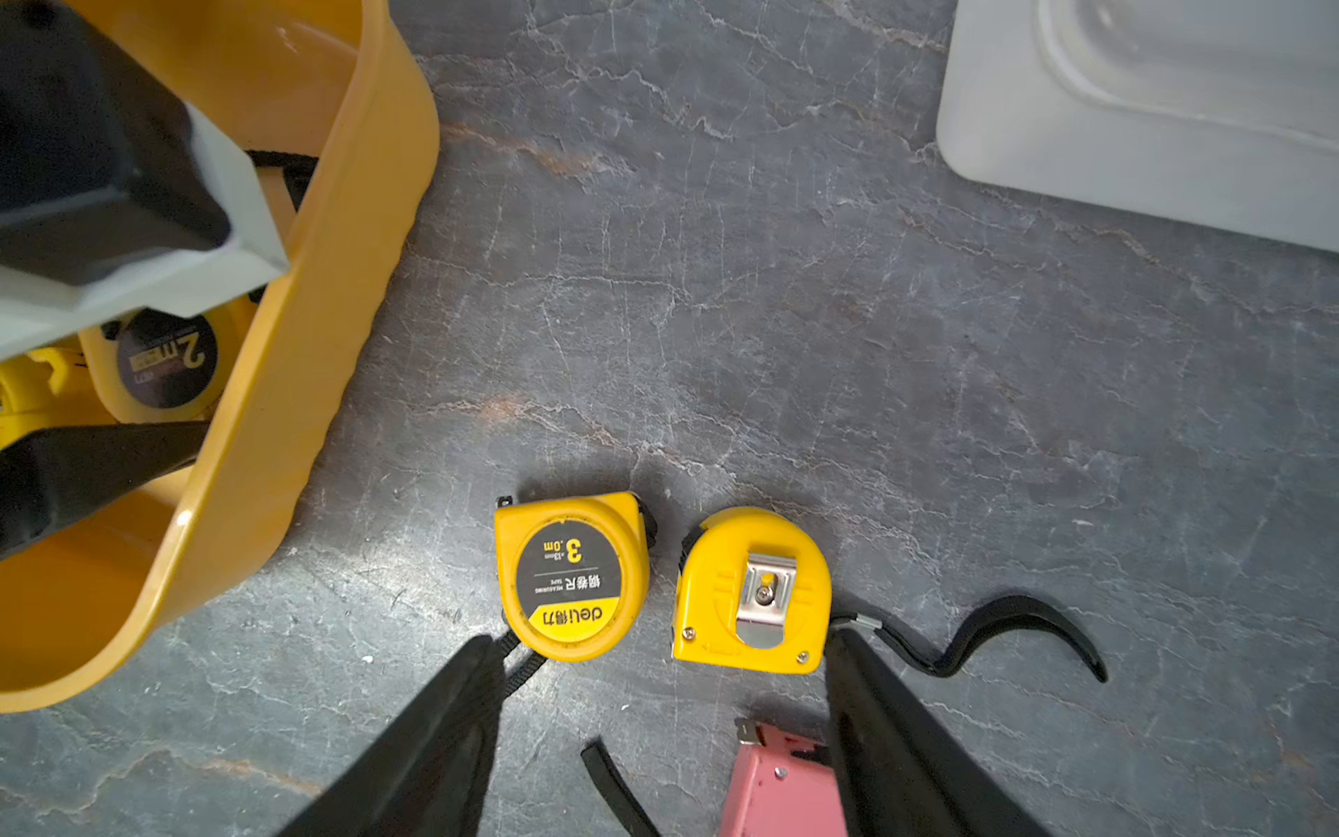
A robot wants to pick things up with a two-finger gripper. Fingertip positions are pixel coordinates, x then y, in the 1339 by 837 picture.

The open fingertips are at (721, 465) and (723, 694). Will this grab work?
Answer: Yes

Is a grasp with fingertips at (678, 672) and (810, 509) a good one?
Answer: Yes

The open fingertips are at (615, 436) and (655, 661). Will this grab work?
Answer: No

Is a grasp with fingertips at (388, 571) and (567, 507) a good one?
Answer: No

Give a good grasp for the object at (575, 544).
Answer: [[564, 454], [603, 666]]

